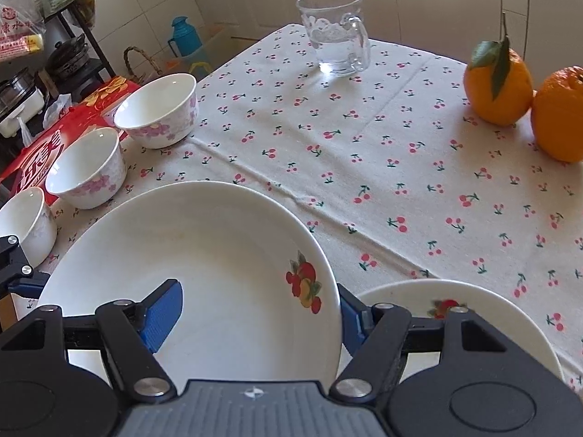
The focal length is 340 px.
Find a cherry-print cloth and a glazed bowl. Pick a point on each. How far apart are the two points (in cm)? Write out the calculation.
Cherry-print cloth: pixel (404, 187), depth ~ 26.9 cm
Glazed bowl: pixel (149, 125), depth ~ 35.0 cm
Difference across the image ~ 25.0 cm
Depth difference = 35.0 - 26.9 = 8.1 cm
Straight-line distance = sqrt(difference across the image**2 + depth difference**2) = sqrt(25.0**2 + 8.1**2) = 26.3 cm
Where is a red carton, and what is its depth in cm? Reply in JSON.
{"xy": [95, 113], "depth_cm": 62.2}
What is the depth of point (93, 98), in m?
0.67
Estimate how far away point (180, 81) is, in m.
0.41
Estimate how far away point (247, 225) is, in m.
0.16
